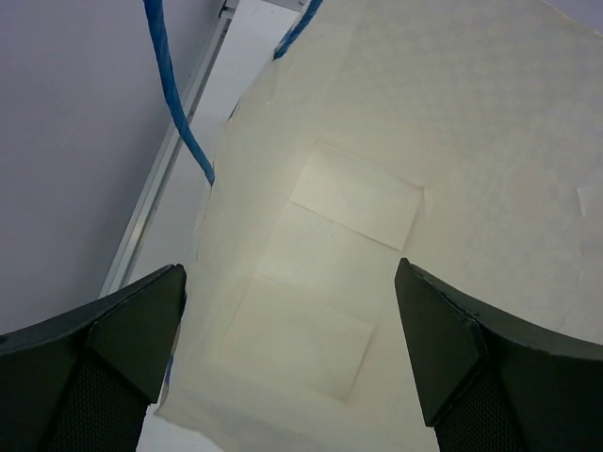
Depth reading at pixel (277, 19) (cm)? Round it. approximately 51 cm
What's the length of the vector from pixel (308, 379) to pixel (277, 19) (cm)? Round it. approximately 47 cm
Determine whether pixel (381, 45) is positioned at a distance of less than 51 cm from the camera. yes
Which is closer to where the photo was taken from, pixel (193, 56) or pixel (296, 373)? pixel (296, 373)
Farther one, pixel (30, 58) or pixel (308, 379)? pixel (308, 379)
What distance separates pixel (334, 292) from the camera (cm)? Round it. approximately 43 cm
